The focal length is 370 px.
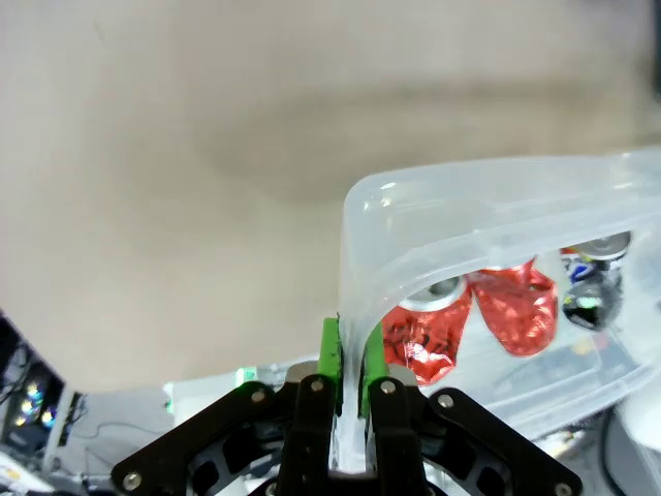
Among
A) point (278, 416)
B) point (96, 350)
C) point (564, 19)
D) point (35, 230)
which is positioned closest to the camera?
point (278, 416)

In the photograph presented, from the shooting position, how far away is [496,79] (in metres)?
0.291

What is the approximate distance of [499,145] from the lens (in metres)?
0.332

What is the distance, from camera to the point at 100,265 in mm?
353

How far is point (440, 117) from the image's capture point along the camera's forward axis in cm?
31.0

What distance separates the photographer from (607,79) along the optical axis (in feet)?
0.959

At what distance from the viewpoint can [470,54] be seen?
10.88 inches

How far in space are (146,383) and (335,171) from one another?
0.408m

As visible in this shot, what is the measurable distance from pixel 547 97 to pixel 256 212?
0.309m

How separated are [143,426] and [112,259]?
2.277 meters

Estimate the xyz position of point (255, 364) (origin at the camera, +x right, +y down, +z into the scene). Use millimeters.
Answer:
(-99, 146, 475)

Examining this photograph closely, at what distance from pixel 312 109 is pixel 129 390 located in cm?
47.5

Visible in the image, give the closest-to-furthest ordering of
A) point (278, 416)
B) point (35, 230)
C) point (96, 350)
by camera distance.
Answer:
point (278, 416) → point (35, 230) → point (96, 350)

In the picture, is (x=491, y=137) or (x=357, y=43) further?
(x=491, y=137)

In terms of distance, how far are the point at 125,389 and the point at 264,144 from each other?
1.409 feet

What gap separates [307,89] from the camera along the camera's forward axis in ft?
0.930

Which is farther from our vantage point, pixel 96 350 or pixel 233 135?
pixel 96 350

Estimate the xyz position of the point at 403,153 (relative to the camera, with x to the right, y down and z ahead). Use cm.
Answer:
(6.6, -9.1, 32.8)

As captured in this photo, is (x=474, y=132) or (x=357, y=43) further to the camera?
(x=474, y=132)

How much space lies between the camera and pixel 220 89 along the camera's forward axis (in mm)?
273

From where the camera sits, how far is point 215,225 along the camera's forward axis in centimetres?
34.8

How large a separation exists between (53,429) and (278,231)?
1677 mm

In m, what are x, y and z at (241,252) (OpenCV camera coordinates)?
(-0.090, -0.001, 0.369)
